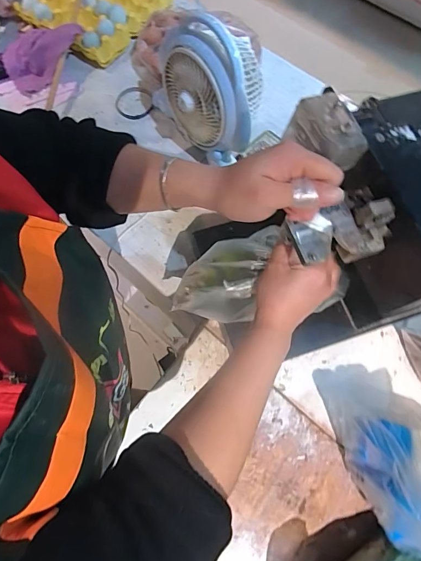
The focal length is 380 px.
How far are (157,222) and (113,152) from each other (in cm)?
34.5

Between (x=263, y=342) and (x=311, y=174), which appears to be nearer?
(x=311, y=174)

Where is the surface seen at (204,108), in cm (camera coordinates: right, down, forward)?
(-1.1, -31.4, 65.2)

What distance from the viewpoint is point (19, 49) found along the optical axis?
76.4cm

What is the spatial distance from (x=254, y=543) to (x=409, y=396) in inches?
12.83

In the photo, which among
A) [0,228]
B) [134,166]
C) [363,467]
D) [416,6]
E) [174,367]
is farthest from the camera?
[416,6]

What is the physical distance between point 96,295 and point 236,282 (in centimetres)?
17.4

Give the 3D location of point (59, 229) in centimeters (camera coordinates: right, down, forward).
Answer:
(-12.9, -4.4, 31.3)

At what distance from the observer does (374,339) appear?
26.97 inches

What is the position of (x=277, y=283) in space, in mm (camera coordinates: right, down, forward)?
(72, 0, 425)

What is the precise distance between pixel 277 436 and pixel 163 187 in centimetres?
45.3

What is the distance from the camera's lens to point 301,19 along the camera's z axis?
1.968 meters

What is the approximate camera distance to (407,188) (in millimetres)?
343

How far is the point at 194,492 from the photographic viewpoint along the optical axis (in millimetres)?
290

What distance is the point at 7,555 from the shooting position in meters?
0.233

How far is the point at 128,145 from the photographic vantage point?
378 millimetres

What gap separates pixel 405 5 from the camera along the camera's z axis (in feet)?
5.947

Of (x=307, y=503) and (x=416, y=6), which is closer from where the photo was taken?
(x=307, y=503)

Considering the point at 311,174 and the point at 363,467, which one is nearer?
the point at 311,174

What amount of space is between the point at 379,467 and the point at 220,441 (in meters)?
0.319

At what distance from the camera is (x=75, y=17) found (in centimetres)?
78.9

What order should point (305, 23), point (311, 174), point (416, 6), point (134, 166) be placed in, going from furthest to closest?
point (305, 23) → point (416, 6) → point (134, 166) → point (311, 174)

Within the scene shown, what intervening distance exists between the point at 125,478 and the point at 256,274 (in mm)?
253
